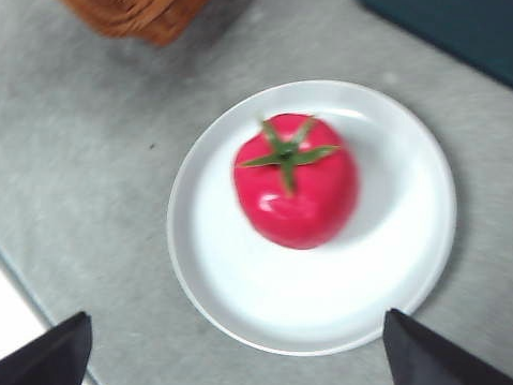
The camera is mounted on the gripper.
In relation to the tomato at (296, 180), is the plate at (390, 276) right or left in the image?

Right.

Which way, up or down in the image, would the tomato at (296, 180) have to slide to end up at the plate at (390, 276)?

Down.

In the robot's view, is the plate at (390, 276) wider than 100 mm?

Yes.

